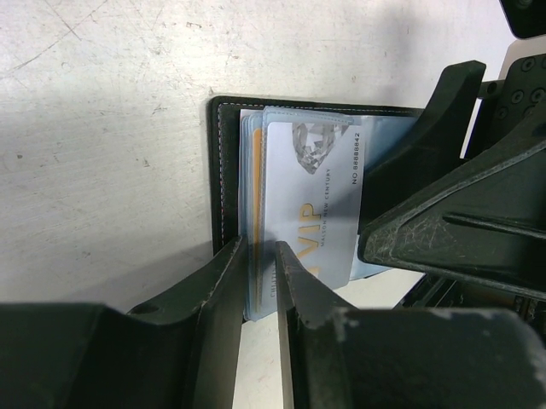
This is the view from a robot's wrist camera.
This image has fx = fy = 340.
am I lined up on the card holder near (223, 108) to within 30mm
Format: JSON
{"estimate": false}
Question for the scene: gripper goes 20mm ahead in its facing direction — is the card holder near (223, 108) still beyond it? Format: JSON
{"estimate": true}
